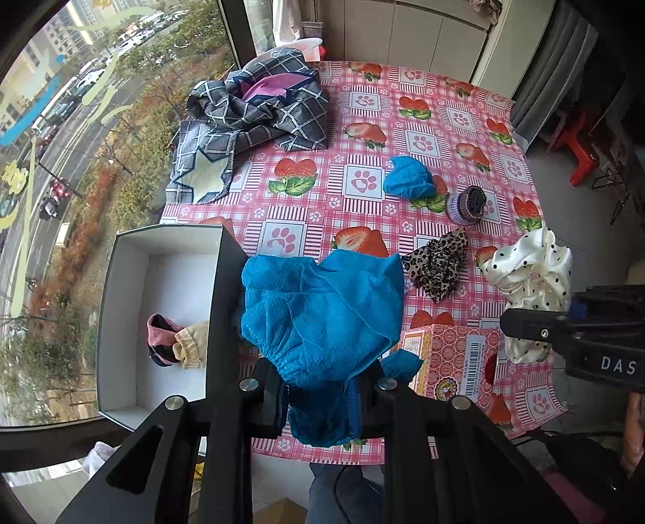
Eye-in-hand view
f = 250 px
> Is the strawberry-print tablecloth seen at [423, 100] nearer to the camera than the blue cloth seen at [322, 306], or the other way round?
The blue cloth.
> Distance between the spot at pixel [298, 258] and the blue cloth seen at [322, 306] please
Approx. 0.026 m.
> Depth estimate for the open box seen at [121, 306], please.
Approx. 0.302 m.
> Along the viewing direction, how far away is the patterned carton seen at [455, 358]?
Approx. 0.180 m.
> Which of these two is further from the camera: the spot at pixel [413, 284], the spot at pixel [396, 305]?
The spot at pixel [413, 284].
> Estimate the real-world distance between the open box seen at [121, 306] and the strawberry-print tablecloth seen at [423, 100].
Approx. 0.763 m.
